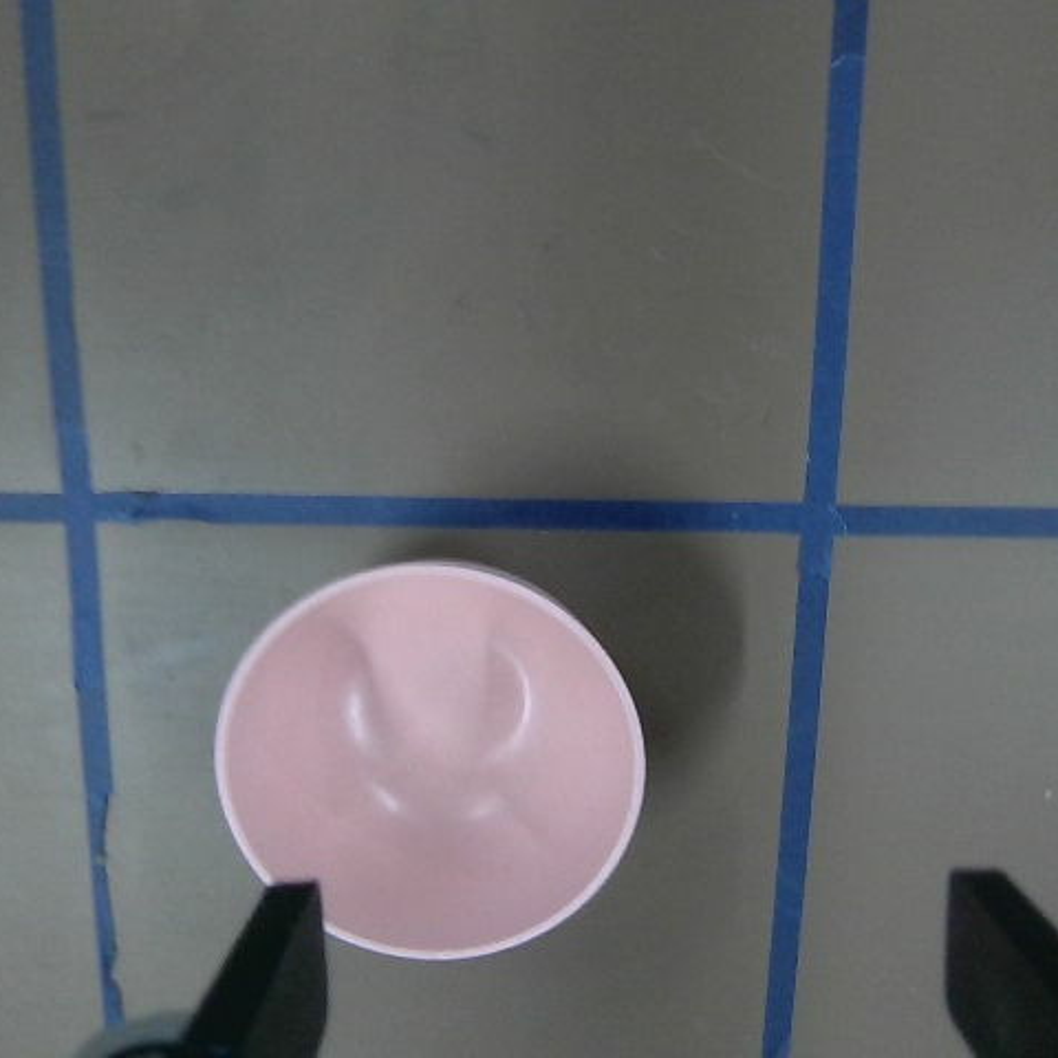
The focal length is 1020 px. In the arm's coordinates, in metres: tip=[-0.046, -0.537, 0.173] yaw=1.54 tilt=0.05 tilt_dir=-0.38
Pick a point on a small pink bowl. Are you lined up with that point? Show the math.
Small pink bowl: pixel (428, 732)
Spot straight below the gripper: (608, 672)
Gap right in the image ~ -0.058 m
Gap up in the image ~ -0.034 m
Image right, in the arm's axes = (cos(yaw), sin(yaw)) = (cos(1.54), sin(1.54)) = (0.031, 1.000)
Image up, in the arm's axes = (-sin(yaw), cos(yaw)) = (-1.000, 0.031)
Move = gap right * image right + gap up * image up = -0.058 * (0.031, 1.000) + (-0.034) * (-1.000, 0.031) = (0.032, -0.059) m
Goal = tip + move = (-0.046, -0.537) + (0.032, -0.059) = (-0.014, -0.596) m
Length of the move = sqrt(0.032**2 + (-0.059)**2) = 0.067 m
Lined up (within 0.02 m)? 0.067 >= 0.02, so no
